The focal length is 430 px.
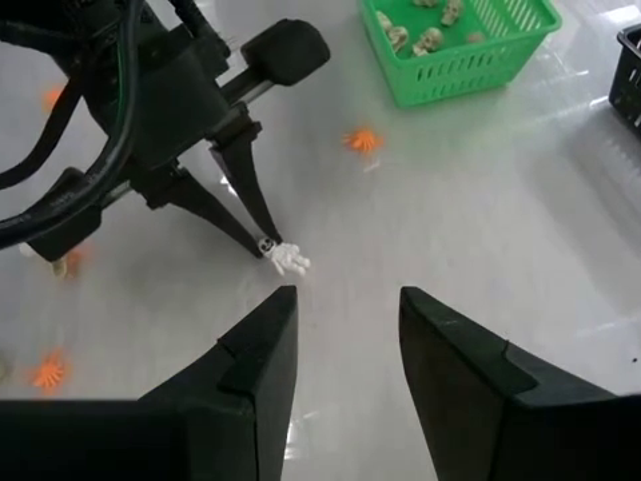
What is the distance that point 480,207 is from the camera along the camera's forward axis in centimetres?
28.6

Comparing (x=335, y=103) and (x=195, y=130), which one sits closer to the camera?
(x=195, y=130)

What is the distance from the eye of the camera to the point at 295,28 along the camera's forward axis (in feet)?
0.737

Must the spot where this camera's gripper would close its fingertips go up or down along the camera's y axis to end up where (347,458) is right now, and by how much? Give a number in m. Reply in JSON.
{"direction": "down", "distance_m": 0.097}

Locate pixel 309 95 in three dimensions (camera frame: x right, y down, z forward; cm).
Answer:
(-0.9, -11.5, 34.4)

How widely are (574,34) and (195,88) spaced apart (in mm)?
324

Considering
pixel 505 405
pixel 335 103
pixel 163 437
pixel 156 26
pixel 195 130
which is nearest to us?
pixel 163 437

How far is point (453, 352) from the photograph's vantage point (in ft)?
0.249

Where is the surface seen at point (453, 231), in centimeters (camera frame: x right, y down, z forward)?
(8.5, -0.6, 28.0)

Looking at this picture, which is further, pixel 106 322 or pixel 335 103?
pixel 335 103

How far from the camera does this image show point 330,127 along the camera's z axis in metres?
0.327

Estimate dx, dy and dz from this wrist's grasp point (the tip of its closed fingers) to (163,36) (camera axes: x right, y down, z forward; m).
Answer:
(-0.079, -0.108, 0.081)

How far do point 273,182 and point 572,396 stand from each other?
0.267 metres

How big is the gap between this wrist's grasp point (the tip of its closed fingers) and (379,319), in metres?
0.155

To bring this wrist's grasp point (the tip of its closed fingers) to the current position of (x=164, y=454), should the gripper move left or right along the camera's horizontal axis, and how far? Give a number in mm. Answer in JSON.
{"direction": "left", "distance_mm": 22}

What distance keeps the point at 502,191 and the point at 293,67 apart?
16.0 centimetres

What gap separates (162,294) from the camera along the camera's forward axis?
0.917ft

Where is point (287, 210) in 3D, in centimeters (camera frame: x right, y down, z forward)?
(-2.2, -2.1, 29.9)

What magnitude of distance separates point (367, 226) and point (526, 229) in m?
0.100

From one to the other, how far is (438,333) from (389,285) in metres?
0.188

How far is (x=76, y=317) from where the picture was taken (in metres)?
0.278

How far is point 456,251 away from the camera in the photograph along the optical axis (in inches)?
10.79

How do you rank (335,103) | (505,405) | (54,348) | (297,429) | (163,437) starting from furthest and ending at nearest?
1. (335,103)
2. (54,348)
3. (297,429)
4. (505,405)
5. (163,437)

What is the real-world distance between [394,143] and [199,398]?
0.926 feet

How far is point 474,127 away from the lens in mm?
315

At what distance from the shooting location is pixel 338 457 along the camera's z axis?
22.9 cm
